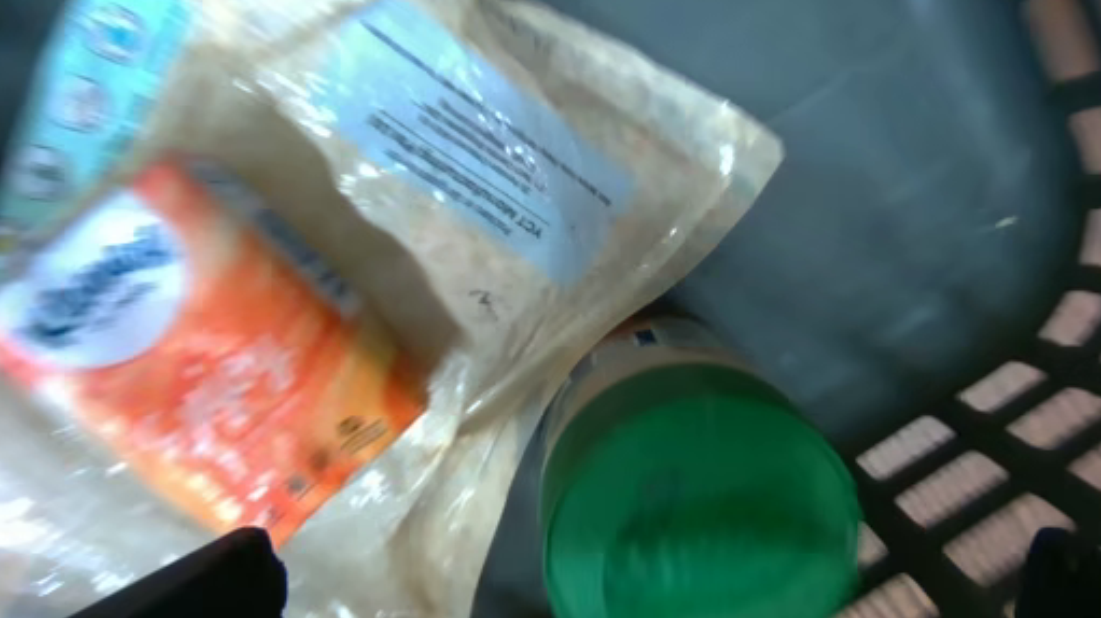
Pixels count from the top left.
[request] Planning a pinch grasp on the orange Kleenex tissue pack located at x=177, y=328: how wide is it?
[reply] 3.1 in
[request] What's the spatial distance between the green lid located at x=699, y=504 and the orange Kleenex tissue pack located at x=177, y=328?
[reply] 4.5 in
